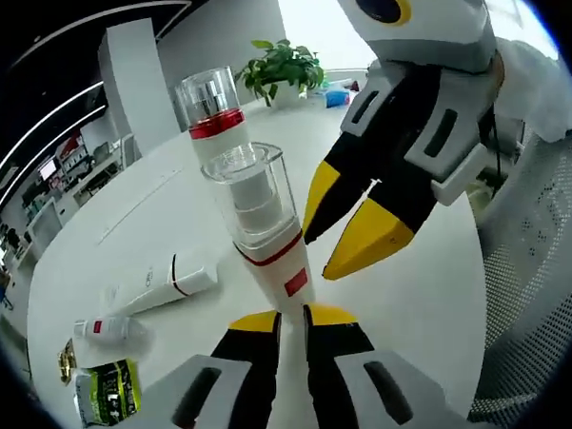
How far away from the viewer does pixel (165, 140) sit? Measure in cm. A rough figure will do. Somewhere near 236 centimeters.
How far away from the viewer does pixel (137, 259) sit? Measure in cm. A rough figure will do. Somewhere near 23 centimeters.
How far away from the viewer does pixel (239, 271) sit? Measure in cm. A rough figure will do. Somewhere near 18 centimeters.
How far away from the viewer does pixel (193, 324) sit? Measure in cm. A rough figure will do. Somewhere near 15 centimeters.
